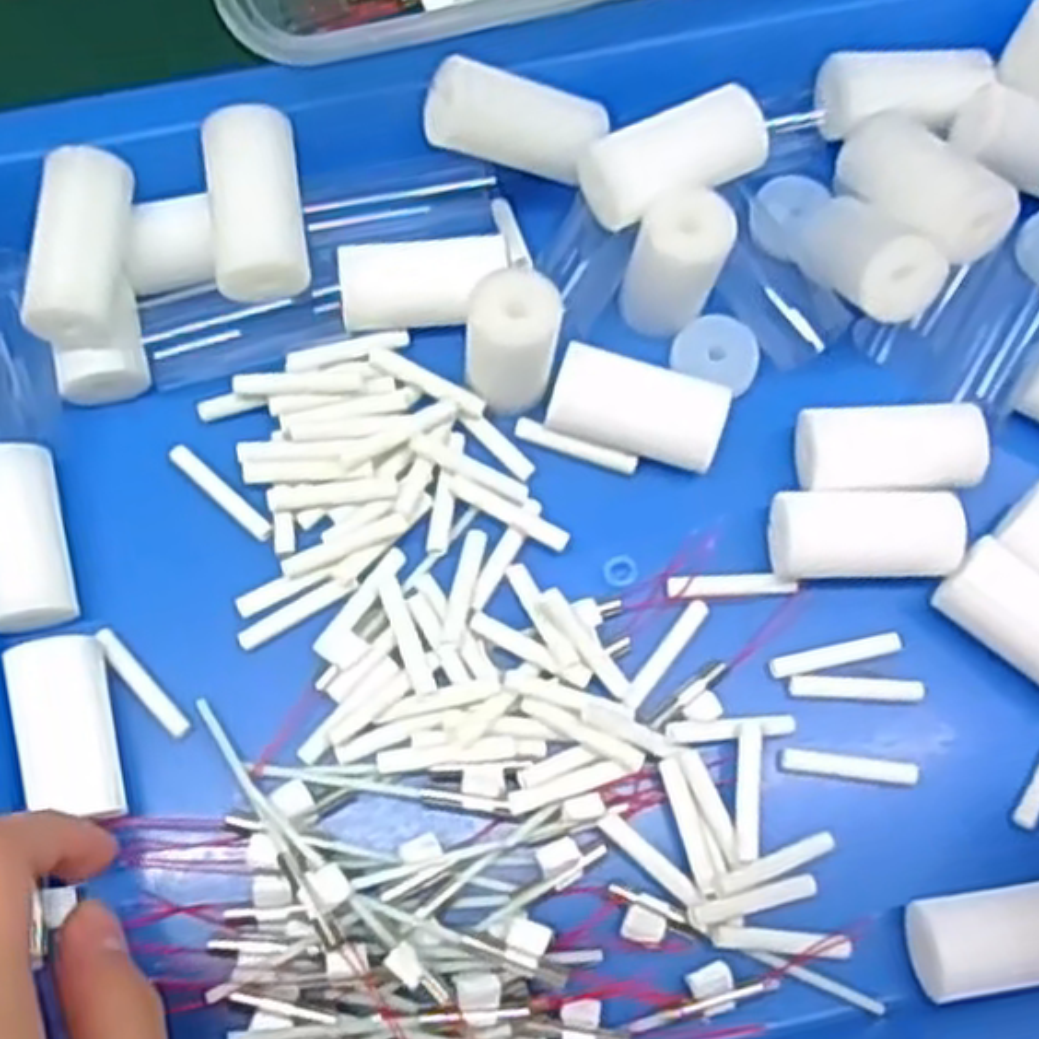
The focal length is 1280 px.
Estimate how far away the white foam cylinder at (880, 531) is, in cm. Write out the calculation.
Opposite edges: (767, 535), (968, 535)
Actual span ≈ 4.7 cm
Apparent span = 968 - 767 = 201 px
Depth = focal length × actual span / apparent span = 1280 × 4.7 / 201 = 29.9 cm
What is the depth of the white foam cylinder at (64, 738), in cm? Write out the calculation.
Opposite edges: (53, 635), (80, 817)
Actual span ≈ 4.0 cm
Apparent span = √((80 - 53)² + (817 - 635)²) = 184 px
Depth = focal length × actual span / apparent span = 1280 × 4.0 / 184 = 27.8 cm
